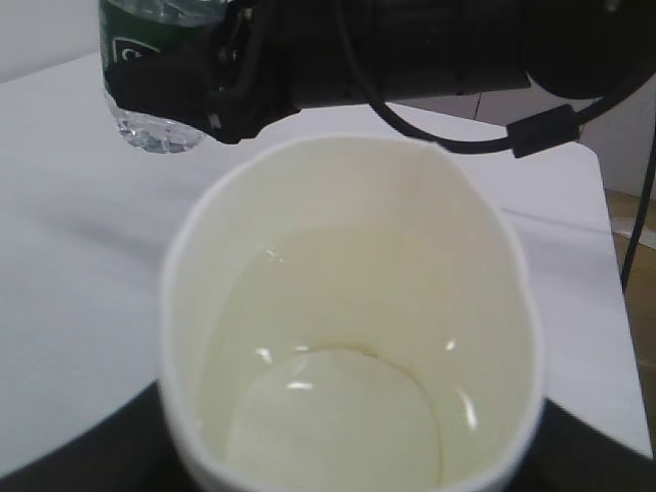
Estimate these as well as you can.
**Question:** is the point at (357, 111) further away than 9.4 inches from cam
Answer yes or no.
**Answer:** Yes

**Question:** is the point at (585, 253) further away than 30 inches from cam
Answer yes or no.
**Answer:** No

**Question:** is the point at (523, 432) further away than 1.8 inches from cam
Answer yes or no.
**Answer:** Yes

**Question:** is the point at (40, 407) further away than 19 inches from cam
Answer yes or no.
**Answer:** No

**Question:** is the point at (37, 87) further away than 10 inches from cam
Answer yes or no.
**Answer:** Yes

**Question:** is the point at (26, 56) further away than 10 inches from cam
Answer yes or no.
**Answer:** Yes

